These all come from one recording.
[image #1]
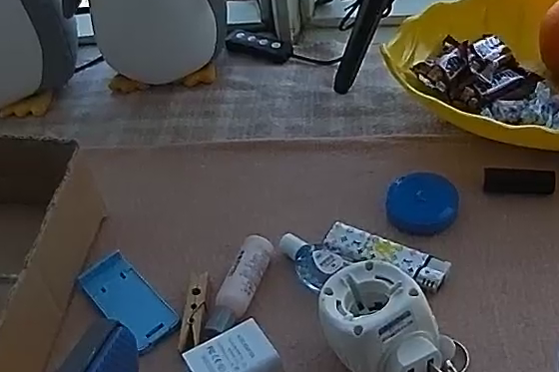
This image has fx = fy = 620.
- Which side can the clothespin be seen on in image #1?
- Left.
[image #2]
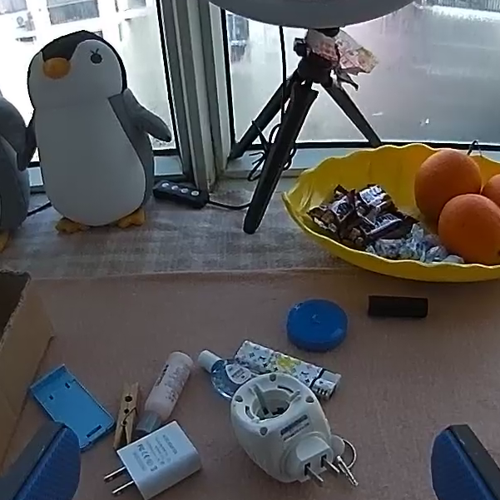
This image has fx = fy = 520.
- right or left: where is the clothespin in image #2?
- Left.
